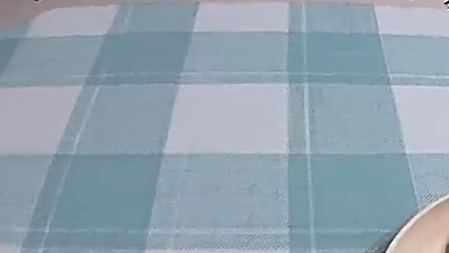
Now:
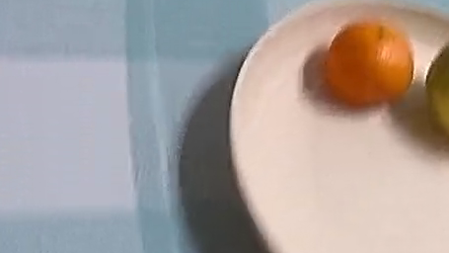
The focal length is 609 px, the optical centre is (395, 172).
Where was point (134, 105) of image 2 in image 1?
out of view
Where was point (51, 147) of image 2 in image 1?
out of view
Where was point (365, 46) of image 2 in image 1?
out of view
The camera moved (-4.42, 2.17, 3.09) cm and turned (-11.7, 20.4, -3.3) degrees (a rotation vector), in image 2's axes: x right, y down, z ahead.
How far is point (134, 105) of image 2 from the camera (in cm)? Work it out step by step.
Match in image 1: out of view, so can't triangulate
Depth by eye ≈ 23.2 cm
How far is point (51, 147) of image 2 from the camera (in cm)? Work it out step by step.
Match in image 1: out of view, so can't triangulate
Depth by eye ≈ 20.4 cm
